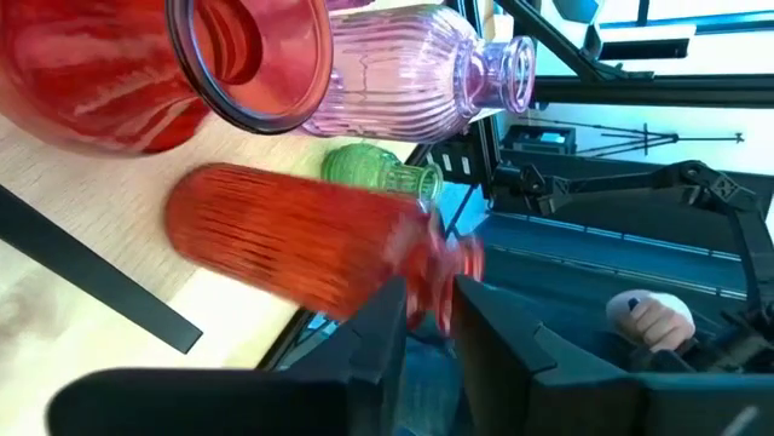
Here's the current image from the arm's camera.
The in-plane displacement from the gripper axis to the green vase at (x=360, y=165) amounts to 4.5 cm left and 3.4 cm down.
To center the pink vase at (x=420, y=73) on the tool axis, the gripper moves 0.2 cm right and 5.8 cm up.
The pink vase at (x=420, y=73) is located 10.2 cm from the end effector's fingertips.
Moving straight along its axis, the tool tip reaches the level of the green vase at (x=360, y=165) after 33.5 cm.
